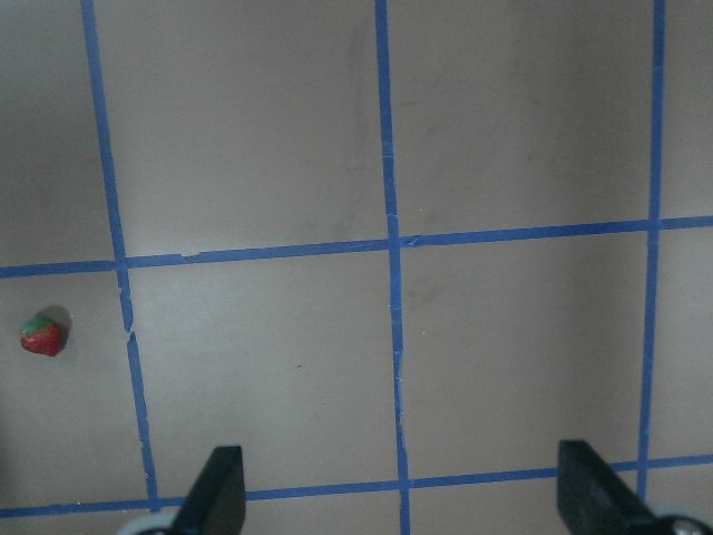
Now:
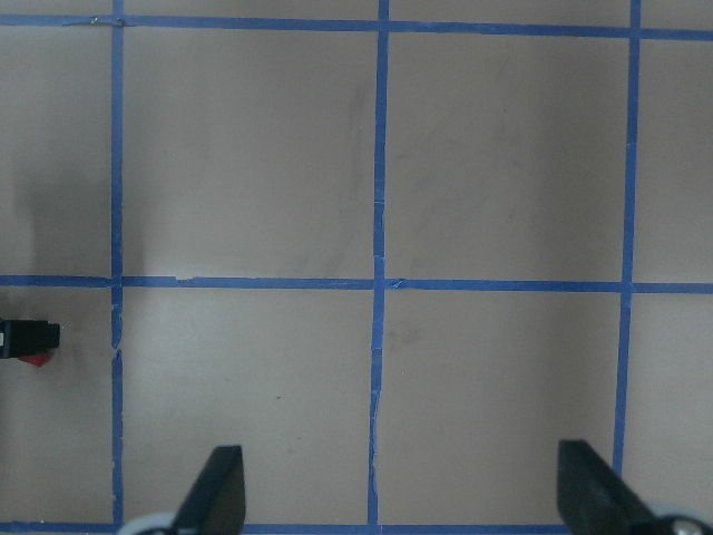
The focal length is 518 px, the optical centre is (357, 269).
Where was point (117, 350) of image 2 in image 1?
[131, 333]
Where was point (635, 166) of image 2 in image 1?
[662, 93]
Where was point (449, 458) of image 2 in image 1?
[477, 412]
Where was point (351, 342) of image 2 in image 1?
[369, 305]
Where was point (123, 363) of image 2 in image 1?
[138, 345]
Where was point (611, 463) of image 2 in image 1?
[640, 403]
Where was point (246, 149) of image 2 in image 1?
[240, 110]
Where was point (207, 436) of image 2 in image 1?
[231, 410]
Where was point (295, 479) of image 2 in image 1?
[324, 444]
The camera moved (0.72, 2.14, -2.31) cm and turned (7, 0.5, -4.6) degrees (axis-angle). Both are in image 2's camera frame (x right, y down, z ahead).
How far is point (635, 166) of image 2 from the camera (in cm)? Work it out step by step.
In image 1: (662, 93)
Lens distortion: small
Without the rotation = (662, 93) rotated by (-7, -0.5, 4.6) degrees = (657, 185)
Shift in x = 657 - 635 = 22 px
Pixels from centre = 657 - 357 = 300 px
Depth = (focal length × move right - pixels from centre × move ahead) / shift = (518 × 0.72 - 300 × (-2.31)) / 22 = (372.96 - (-693)) / 22 = 1065.96 / 22 = 48.5 cm
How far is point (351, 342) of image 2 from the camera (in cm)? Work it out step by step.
In image 1: (369, 305)
Lens distortion: small
Without the rotation = (369, 305) rotated by (-7, -0.5, 4.6) degrees = (359, 370)
Shift in y = 370 - 342 = 28 px
Pixels from centre = 370 - 269 = 101 px
Depth = (focal length × move down - pixels from centre × move ahead) / shift = (518 × 2.14 - 101 × (-2.31)) / 28 = (1108.52 - (-233.31)) / 28 = 1341.83 / 28 = 47.9 cm
